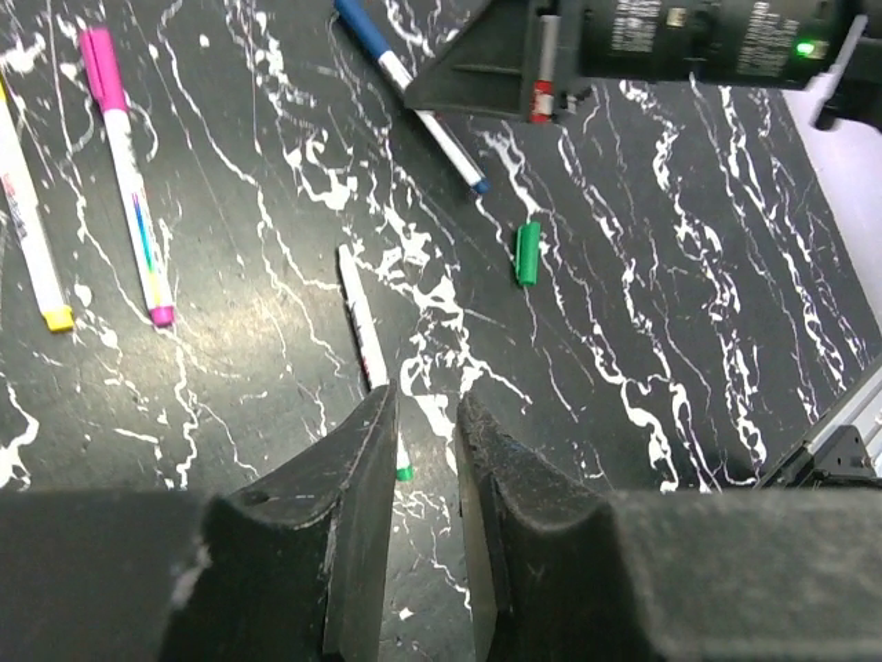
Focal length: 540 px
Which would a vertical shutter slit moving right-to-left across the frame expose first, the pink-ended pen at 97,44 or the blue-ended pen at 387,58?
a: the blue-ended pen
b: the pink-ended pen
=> a: the blue-ended pen
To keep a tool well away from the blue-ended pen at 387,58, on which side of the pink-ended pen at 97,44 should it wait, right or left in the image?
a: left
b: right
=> a: left
